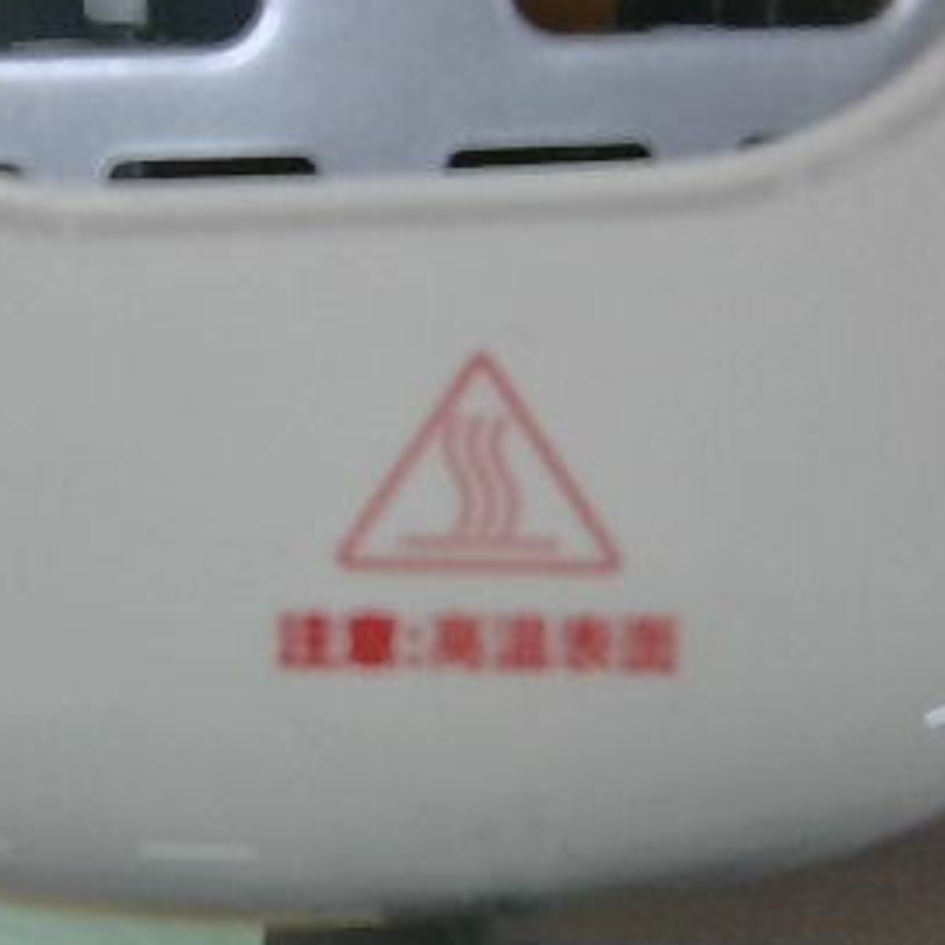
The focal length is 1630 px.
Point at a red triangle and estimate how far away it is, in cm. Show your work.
Pixel: (477, 498)
Opposite edges: (481, 355), (481, 572)
Size in pixels = 572 - 355 = 217 px
True size ~ 1.4 cm
Distance from the camera = focal length * true size / size in pixels = 1630 * 1.4 / 217 = 10.5 cm
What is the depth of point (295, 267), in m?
0.103
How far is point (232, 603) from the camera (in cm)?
10.3
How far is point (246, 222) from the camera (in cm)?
10.3
